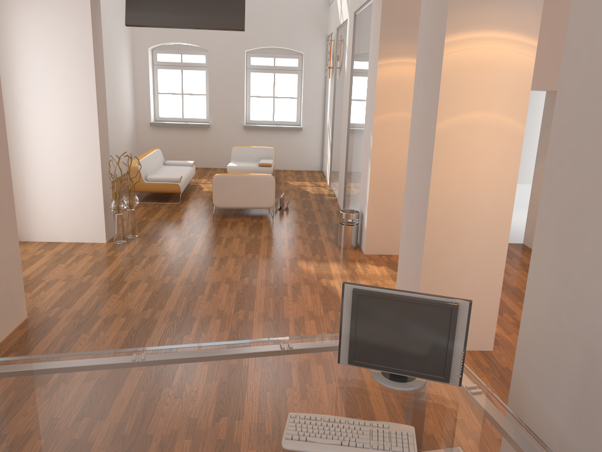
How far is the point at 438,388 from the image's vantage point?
7.20 ft

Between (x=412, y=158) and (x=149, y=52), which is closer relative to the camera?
(x=412, y=158)

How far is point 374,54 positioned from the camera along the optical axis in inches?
235

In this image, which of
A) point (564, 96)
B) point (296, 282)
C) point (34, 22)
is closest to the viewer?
point (564, 96)

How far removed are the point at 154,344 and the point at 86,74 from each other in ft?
11.4

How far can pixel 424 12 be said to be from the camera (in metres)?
3.94

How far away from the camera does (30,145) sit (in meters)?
6.04

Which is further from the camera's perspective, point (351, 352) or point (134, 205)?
point (134, 205)

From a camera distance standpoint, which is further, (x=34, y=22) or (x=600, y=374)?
(x=34, y=22)

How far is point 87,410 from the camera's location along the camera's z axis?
6.45 ft

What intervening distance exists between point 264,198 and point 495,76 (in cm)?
461

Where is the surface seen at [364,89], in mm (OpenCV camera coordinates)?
(814, -1744, 6653)

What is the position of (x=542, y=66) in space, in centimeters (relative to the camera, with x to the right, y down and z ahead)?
(270, -178, 583)

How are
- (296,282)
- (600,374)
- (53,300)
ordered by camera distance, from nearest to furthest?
(600,374) → (53,300) → (296,282)

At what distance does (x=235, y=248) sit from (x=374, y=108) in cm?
233

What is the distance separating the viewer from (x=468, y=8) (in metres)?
3.41

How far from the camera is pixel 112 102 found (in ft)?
33.1

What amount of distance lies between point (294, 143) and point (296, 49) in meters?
2.07

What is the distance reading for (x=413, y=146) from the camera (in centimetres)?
418

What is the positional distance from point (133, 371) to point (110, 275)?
131 inches

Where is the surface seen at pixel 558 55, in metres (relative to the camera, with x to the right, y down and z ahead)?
(2.86, -1.90, 5.80)

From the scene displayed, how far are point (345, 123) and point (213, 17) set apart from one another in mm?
2839

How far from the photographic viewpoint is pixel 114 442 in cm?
180
